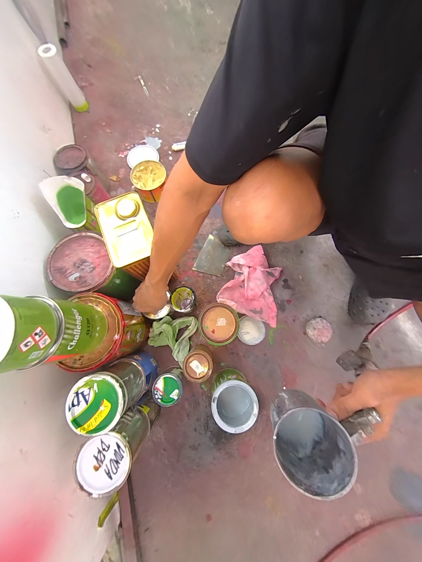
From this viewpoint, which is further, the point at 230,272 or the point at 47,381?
the point at 230,272

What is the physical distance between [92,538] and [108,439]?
0.817 feet

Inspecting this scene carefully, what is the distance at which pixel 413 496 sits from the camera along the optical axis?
0.51m

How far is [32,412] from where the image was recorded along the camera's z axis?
0.34 metres

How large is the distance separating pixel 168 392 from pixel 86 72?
143.9cm

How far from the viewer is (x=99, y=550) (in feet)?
1.28

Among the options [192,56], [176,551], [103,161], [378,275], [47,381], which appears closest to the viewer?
[47,381]

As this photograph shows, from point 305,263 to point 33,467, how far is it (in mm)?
805

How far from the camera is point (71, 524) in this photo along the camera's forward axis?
0.36m

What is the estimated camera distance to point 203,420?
1.785 feet

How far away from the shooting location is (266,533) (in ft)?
1.60

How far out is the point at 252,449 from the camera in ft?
1.74

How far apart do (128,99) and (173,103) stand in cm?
21.5

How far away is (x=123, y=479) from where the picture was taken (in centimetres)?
33.2

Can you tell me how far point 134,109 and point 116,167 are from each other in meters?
0.31

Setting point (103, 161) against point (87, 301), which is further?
point (103, 161)

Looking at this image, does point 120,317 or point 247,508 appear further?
point 247,508

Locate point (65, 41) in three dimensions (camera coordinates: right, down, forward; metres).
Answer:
(-0.716, -1.179, 0.910)

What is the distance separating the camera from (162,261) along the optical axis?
13.80 inches

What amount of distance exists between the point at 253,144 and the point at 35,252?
0.53 m

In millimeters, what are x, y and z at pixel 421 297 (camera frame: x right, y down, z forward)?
(426, 34, 374)

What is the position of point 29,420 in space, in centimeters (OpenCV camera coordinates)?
(-32.6, 25.1, 33.1)

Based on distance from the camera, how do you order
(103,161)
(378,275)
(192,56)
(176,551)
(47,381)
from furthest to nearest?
1. (192,56)
2. (103,161)
3. (176,551)
4. (378,275)
5. (47,381)
